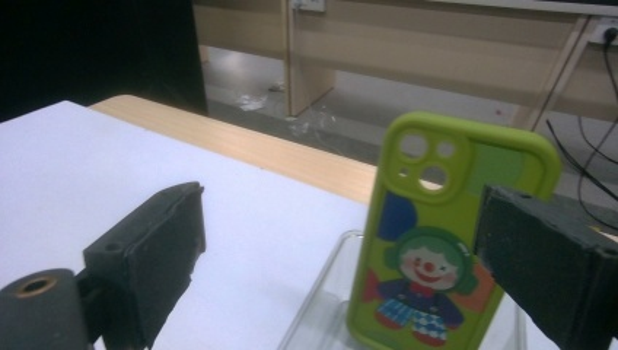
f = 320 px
1. How far off is the lime-green phone case at (x=451, y=241) from the spot at (x=572, y=178)?
Roughly 1778mm in a straight line.
2. Work out how far the lime-green phone case at (x=451, y=241) is from the camera's viewpoint.
The depth is 161mm.
3. Estimate how far from the lens the spot at (x=576, y=191) is.
About 1420mm.
4. Please tell me the depth of the spot at (x=225, y=174) as seen from the camera.
I'd say 367mm.
5. Which of these two is further from the camera: the spot at (x=500, y=80), the spot at (x=59, y=210)?
The more distant is the spot at (x=500, y=80).
6. Which is more close to camera, the spot at (x=572, y=178) or the spot at (x=88, y=13)?
The spot at (x=88, y=13) is closest.
7. Depth reading at the spot at (x=411, y=191)?
Approximately 160mm.
8. Now find how far the spot at (x=59, y=210) is from the spot at (x=500, y=80).
Around 1528mm.
